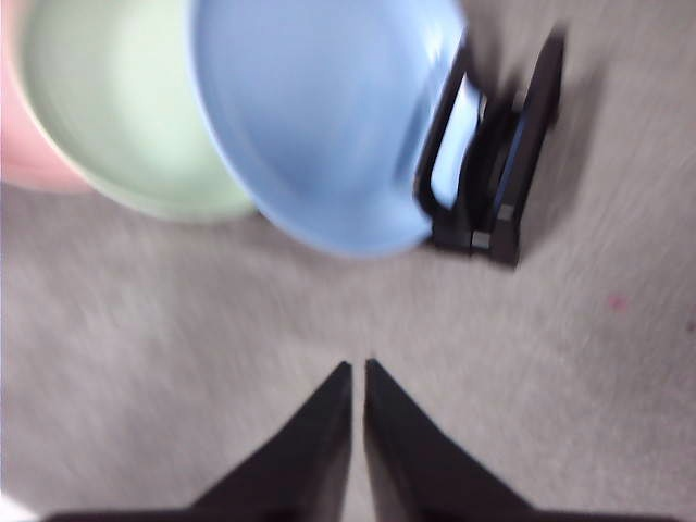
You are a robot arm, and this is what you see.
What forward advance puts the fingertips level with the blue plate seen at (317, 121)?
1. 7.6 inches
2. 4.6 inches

1

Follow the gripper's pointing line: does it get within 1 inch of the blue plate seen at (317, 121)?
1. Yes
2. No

2

